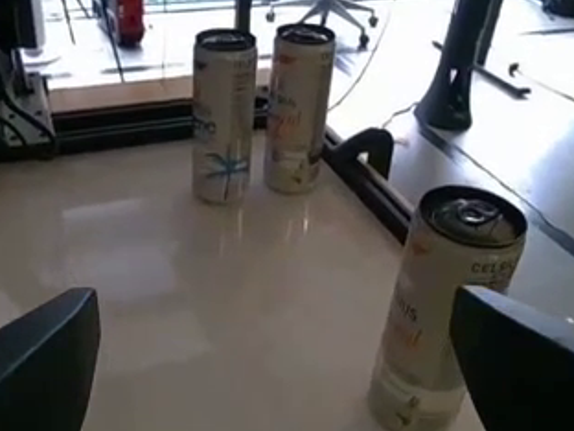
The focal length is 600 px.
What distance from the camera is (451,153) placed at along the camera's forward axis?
256.3 centimetres

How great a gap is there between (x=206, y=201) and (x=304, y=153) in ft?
0.347

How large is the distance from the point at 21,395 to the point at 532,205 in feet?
7.972

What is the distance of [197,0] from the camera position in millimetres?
3468

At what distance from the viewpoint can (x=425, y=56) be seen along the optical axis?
135.77 inches

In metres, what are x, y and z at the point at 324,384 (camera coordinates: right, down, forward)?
(0.025, 0.117, 0.422)

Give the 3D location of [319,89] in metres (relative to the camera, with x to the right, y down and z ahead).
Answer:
(0.028, -0.115, 0.549)

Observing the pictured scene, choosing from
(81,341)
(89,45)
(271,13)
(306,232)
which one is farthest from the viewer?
(271,13)

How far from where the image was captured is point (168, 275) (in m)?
0.493

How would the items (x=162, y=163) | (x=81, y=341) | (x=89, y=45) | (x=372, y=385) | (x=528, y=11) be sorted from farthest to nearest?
(x=528, y=11) > (x=89, y=45) > (x=162, y=163) > (x=372, y=385) > (x=81, y=341)

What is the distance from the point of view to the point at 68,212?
54.9cm

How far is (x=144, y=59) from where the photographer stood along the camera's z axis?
299.9 cm

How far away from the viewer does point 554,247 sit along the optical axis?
2.112 metres

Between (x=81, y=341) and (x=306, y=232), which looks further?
(x=306, y=232)

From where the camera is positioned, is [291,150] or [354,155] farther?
[354,155]

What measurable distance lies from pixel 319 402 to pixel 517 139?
8.430 feet

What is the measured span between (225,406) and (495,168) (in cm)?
230.0

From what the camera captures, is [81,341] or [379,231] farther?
[379,231]

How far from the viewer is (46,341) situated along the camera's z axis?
0.259 feet

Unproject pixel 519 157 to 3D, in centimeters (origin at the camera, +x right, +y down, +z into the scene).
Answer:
(96.8, -24.4, 260.9)

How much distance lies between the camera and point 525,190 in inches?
94.18

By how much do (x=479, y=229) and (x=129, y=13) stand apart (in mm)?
3154

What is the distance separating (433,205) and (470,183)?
2163mm
